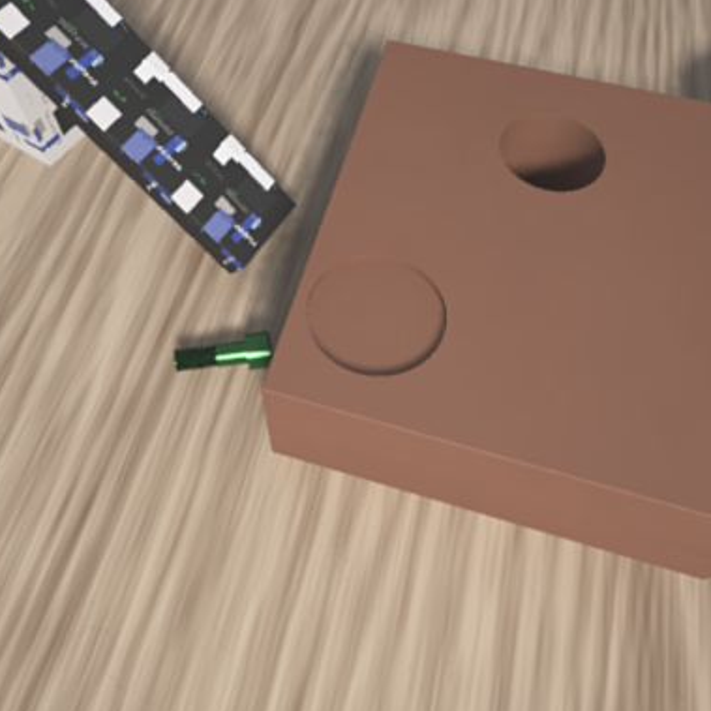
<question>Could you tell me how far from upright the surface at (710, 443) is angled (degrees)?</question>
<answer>90 degrees</answer>
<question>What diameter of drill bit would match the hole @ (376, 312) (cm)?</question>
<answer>5.4 cm</answer>
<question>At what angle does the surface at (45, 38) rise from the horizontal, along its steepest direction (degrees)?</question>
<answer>37 degrees</answer>
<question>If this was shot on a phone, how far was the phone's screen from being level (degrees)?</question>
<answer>26 degrees</answer>
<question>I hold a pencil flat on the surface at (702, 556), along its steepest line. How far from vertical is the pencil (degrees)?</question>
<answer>0 degrees</answer>
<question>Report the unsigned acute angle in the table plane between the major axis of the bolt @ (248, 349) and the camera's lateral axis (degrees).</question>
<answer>10 degrees</answer>
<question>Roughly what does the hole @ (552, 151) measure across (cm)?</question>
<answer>4.6 cm</answer>
